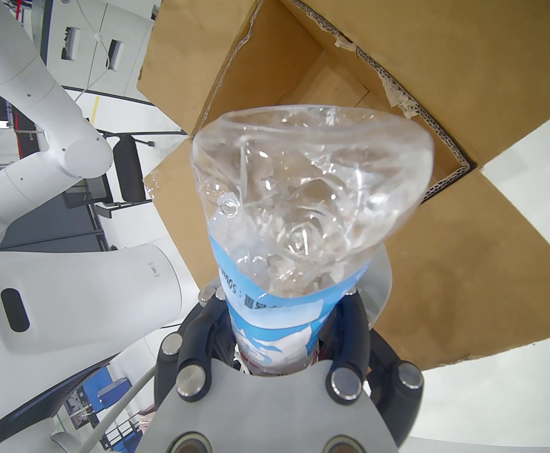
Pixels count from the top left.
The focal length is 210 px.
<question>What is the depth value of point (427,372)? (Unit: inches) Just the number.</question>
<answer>13.6</answer>
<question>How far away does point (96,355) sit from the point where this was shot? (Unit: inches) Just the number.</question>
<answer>13.8</answer>
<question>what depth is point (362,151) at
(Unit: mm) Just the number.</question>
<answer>61</answer>
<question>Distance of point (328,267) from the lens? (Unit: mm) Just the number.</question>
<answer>66</answer>
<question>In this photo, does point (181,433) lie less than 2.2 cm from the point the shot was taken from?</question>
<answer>no</answer>
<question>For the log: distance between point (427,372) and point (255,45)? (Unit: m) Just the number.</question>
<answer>0.594</answer>
